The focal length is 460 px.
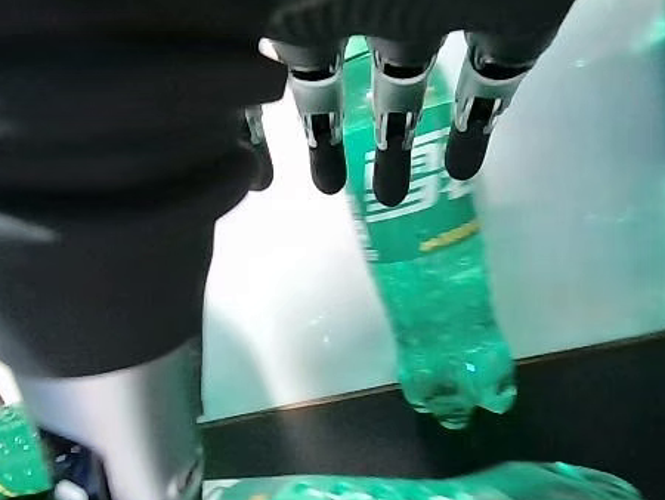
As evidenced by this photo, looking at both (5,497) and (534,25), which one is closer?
(534,25)

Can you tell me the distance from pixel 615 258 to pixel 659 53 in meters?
0.097

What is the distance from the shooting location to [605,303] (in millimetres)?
262

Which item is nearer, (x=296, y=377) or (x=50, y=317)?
(x=50, y=317)

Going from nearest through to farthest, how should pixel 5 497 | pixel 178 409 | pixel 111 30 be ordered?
pixel 111 30 → pixel 178 409 → pixel 5 497

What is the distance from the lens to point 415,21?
7.4cm

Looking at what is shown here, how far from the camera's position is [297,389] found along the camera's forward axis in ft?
1.010

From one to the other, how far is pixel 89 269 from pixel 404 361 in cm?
21.4

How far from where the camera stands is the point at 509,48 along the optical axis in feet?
0.352

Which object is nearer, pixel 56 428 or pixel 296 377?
pixel 56 428

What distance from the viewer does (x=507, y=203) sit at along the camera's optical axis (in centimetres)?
24.9

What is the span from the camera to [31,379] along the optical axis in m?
0.059

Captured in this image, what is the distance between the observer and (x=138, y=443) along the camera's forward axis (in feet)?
0.213

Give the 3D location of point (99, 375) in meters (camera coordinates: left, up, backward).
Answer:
(0.030, -0.016, -0.059)

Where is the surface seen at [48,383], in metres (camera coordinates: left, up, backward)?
(0.037, -0.017, -0.059)

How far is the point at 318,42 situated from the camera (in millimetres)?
75

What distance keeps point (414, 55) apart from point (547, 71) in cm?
14.1

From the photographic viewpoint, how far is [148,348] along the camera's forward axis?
6.1 cm

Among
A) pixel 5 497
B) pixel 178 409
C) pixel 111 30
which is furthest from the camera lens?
pixel 5 497

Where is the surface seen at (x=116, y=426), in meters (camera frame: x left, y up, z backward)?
(0.030, -0.025, -0.063)

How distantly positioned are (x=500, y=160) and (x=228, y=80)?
211 millimetres

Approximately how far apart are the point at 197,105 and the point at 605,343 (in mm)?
284
